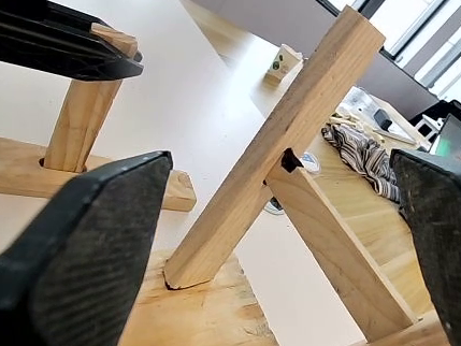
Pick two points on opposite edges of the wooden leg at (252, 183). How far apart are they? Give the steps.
True size ≈ 20.5 cm
Endpoints: (180, 287), (367, 21)
Size in the image = √((367 - 180)² + (287 - 21)²) = 325 px
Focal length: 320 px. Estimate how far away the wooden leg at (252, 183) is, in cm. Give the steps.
Distance from the camera = focal length × true size / size in the image = 320 × 20.5 / 325 = 20.2 cm
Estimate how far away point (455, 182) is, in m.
0.070
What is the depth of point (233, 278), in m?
0.257
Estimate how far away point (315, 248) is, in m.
0.179
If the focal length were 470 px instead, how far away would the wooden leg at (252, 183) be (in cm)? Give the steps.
Distance from the camera = focal length × true size / size in the image = 470 × 20.5 / 325 = 29.6 cm
